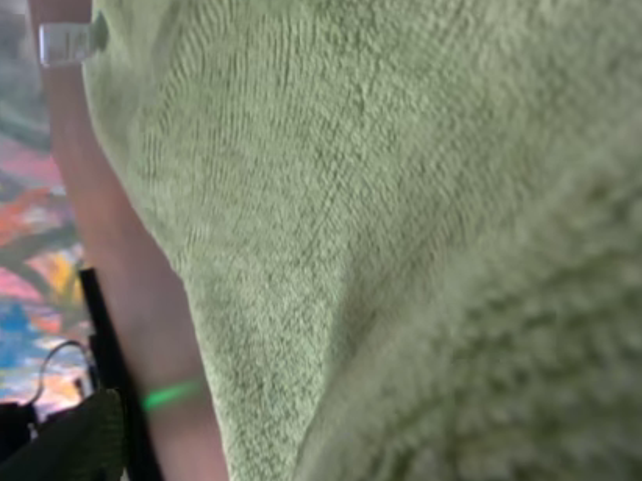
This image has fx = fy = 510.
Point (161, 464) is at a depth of 15.9 inches.
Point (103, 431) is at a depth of 3.0 inches.
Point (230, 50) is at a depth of 4.6 inches.
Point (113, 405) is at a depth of 3.2 inches.
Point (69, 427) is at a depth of 2.7 inches.
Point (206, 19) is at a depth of 4.8 inches.
